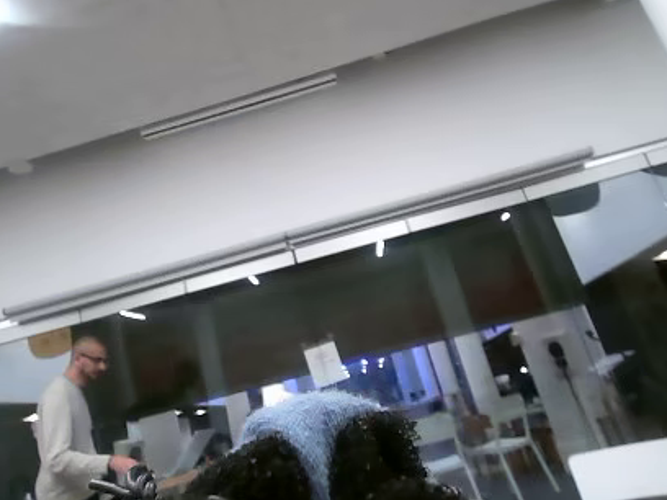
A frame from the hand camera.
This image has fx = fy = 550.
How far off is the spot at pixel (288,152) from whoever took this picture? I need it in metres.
2.76
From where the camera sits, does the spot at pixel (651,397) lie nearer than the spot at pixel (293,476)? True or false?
false
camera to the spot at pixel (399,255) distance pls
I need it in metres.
3.05
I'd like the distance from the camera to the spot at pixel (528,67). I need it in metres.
2.85
